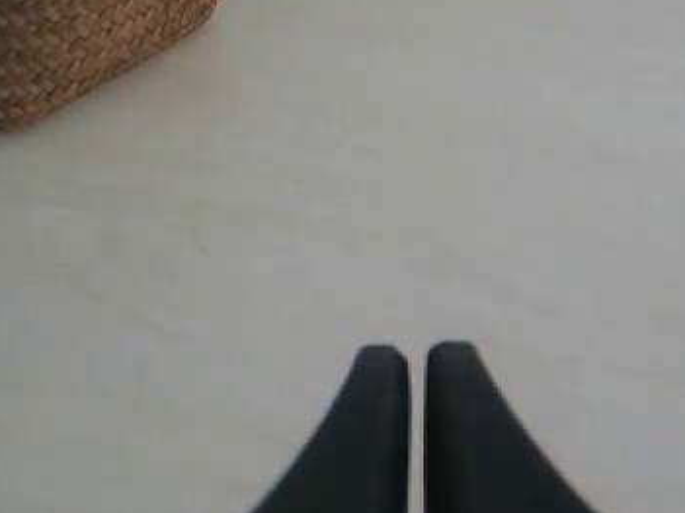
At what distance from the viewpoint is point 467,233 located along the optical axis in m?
0.41

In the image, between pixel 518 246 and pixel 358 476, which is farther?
pixel 518 246

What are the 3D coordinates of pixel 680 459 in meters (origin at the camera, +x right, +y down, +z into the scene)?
(0.116, 0.069, 0.332)

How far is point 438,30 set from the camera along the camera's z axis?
0.55 m

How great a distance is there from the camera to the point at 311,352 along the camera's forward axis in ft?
1.17

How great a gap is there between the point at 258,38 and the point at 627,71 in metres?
0.21

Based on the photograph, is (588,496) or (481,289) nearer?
(588,496)

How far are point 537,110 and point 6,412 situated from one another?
0.29m

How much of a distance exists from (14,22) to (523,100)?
24.9cm

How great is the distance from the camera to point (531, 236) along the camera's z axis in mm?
414

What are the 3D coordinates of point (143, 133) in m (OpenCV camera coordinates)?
(-0.091, -0.057, 0.449)

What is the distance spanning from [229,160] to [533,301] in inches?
5.94

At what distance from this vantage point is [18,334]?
35.3 cm

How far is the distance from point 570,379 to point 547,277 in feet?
0.17

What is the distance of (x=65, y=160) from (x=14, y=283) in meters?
0.08

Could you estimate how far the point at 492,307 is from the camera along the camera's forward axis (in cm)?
38.0

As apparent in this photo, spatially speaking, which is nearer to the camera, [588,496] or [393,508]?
[393,508]

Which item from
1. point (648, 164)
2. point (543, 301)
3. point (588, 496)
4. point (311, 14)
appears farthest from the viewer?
point (311, 14)

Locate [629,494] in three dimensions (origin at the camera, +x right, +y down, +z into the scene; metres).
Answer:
(0.094, 0.078, 0.320)

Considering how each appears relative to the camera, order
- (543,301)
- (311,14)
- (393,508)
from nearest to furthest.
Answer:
(393,508) < (543,301) < (311,14)

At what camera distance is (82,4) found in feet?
1.37

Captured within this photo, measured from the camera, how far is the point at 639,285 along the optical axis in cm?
39.6

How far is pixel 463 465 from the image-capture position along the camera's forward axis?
0.09 meters
